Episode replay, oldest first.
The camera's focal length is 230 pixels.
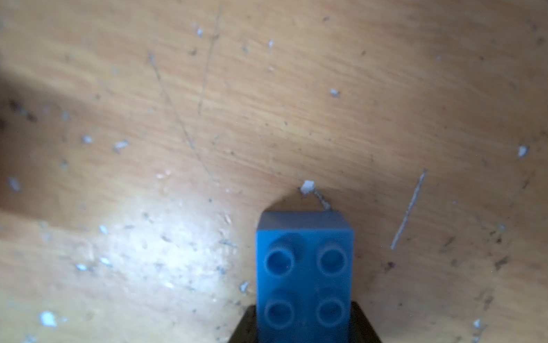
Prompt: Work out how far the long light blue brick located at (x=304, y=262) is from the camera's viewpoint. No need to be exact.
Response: The camera sees the long light blue brick located at (x=304, y=262) at a depth of 70 mm.

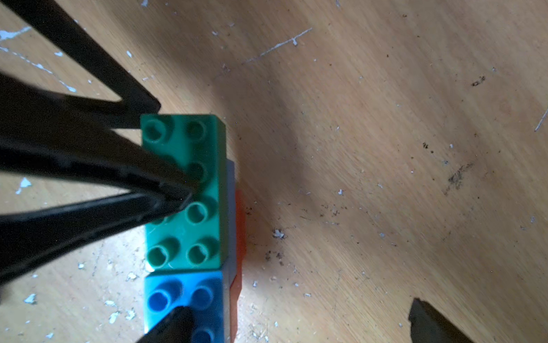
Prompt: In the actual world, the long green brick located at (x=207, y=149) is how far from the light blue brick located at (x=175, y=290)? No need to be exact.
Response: Taking depth into account, the long green brick located at (x=207, y=149) and the light blue brick located at (x=175, y=290) are 55 mm apart.

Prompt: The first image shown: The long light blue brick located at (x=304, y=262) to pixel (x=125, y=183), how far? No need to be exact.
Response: A straight line from the long light blue brick located at (x=304, y=262) to pixel (x=125, y=183) would be 70 mm long.

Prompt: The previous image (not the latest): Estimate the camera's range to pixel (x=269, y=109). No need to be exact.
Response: As far as I can tell, pixel (x=269, y=109) is 84 mm from the camera.

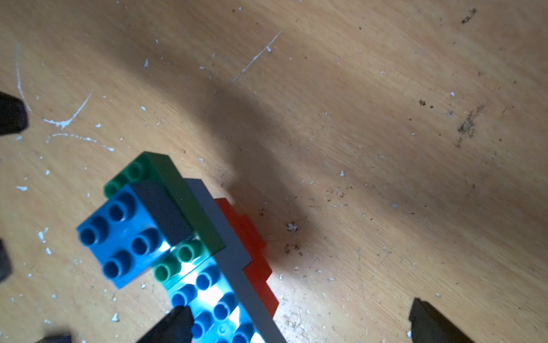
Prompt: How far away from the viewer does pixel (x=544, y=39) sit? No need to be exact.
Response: Pixel (x=544, y=39) appears at a camera distance of 156 mm.

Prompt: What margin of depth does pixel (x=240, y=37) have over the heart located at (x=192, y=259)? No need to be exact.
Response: In this image, pixel (x=240, y=37) is behind the heart located at (x=192, y=259) by roughly 92 mm.

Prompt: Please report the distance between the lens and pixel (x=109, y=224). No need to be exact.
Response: The range from the camera to pixel (x=109, y=224) is 105 mm.

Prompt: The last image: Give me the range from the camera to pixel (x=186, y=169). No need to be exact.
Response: Looking through the camera, pixel (x=186, y=169) is about 210 mm away.

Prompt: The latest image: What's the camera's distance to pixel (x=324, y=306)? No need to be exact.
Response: Looking through the camera, pixel (x=324, y=306) is about 176 mm away.

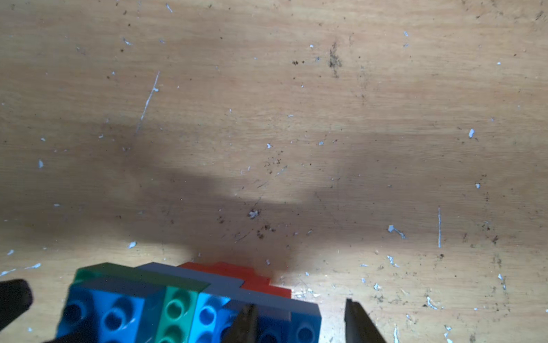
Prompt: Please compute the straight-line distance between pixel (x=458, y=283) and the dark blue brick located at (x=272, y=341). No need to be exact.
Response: The dark blue brick located at (x=272, y=341) lies at a distance from pixel (x=458, y=283) of about 169 mm.

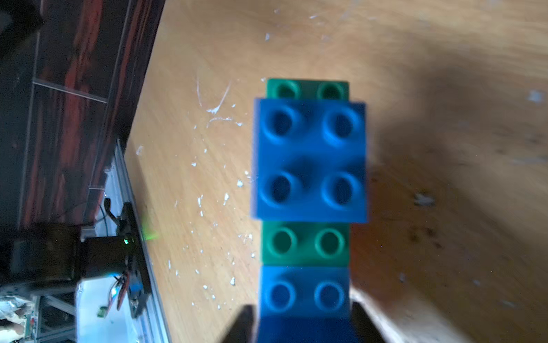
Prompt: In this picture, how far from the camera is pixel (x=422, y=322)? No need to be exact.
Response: The picture puts pixel (x=422, y=322) at a depth of 100 mm.

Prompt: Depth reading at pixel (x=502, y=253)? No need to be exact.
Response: In this image, the depth of pixel (x=502, y=253) is roughly 84 mm.

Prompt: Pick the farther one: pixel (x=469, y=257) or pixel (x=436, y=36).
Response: Ranking pixel (x=469, y=257) and pixel (x=436, y=36) by depth, the farther comes out as pixel (x=436, y=36).

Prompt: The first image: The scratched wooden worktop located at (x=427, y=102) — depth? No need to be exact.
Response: Measured from the camera, the scratched wooden worktop located at (x=427, y=102) is 82 mm away.

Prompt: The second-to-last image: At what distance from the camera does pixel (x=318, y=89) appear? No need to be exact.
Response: The estimated depth of pixel (x=318, y=89) from the camera is 208 mm.

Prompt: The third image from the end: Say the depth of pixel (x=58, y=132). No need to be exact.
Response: The z-distance from the camera to pixel (x=58, y=132) is 242 mm.

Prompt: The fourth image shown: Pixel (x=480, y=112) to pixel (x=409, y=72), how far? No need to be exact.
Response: The vector from pixel (x=480, y=112) to pixel (x=409, y=72) has a length of 71 mm.

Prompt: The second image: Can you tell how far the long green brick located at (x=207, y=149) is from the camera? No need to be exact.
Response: As far as I can tell, the long green brick located at (x=207, y=149) is 97 mm from the camera.

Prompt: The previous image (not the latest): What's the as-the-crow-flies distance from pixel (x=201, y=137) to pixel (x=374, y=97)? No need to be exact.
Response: From pixel (x=201, y=137) to pixel (x=374, y=97) it is 155 mm.

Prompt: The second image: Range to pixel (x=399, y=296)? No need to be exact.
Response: The camera sees pixel (x=399, y=296) at a depth of 172 mm.

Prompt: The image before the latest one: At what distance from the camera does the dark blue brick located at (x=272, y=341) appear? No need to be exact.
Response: The depth of the dark blue brick located at (x=272, y=341) is 90 mm.

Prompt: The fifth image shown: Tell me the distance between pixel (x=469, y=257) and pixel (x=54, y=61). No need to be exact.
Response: Between pixel (x=469, y=257) and pixel (x=54, y=61), the distance is 700 mm.

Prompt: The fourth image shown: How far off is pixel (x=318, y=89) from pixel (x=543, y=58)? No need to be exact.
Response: Taking depth into account, pixel (x=543, y=58) and pixel (x=318, y=89) are 215 mm apart.

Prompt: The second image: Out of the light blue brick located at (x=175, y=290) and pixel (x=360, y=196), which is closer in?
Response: In the comparison between the light blue brick located at (x=175, y=290) and pixel (x=360, y=196), the closer to the camera is the light blue brick located at (x=175, y=290).

